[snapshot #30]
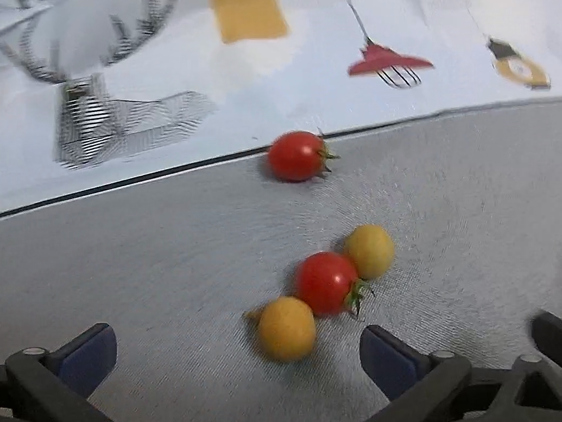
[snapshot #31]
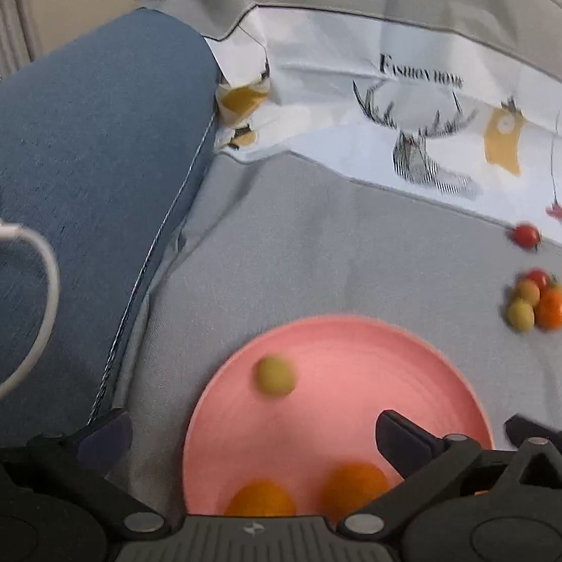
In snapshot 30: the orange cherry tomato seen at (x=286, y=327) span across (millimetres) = 28
